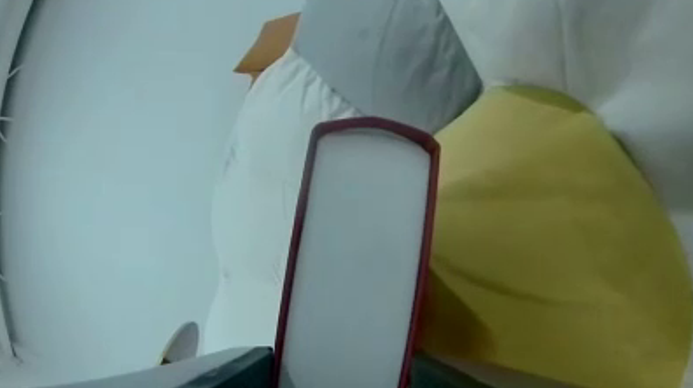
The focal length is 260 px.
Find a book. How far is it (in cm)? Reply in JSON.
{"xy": [354, 285], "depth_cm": 9.2}
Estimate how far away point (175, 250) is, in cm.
138.9
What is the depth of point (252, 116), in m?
0.465
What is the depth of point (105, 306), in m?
1.403
